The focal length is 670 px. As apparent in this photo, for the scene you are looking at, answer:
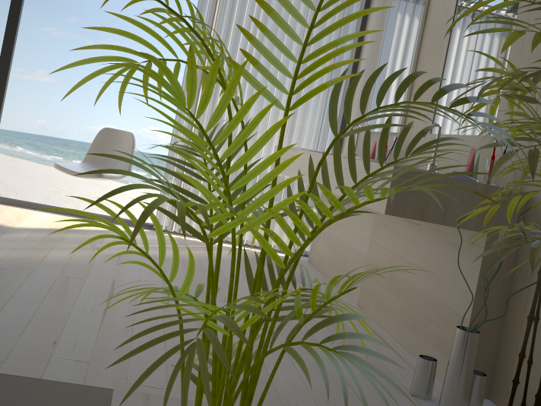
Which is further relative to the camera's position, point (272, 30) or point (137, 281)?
point (272, 30)

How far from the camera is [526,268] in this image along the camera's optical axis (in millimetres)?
2452

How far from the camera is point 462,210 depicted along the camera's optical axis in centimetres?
247

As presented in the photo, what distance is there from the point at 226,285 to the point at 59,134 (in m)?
11.9

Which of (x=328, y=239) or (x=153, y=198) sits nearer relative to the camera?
(x=328, y=239)

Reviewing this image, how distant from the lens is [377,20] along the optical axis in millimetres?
4705

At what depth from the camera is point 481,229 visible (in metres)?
2.49

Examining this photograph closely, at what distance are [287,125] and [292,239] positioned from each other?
12.5 feet

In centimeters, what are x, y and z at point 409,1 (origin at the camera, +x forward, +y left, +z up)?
(404, -85, 122)

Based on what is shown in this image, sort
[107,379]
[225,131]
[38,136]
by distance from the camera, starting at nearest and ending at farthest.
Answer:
1. [225,131]
2. [107,379]
3. [38,136]

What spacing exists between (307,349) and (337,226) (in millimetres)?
3225

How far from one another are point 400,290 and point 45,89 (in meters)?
12.7

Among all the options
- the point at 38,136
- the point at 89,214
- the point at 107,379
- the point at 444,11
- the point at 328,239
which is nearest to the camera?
the point at 89,214

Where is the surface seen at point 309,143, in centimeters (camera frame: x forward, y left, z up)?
(487, -28, 43)

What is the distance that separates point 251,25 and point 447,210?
2717 mm

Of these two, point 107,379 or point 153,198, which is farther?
point 153,198

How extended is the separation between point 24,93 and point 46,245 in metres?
11.5

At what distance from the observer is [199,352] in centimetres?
95

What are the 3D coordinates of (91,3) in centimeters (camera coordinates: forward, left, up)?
(1426, 390, 434)

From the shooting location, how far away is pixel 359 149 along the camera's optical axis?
4610 mm

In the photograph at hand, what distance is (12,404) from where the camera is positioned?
6.17ft

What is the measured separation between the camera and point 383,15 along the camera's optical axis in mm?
4585

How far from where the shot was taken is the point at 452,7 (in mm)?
3457
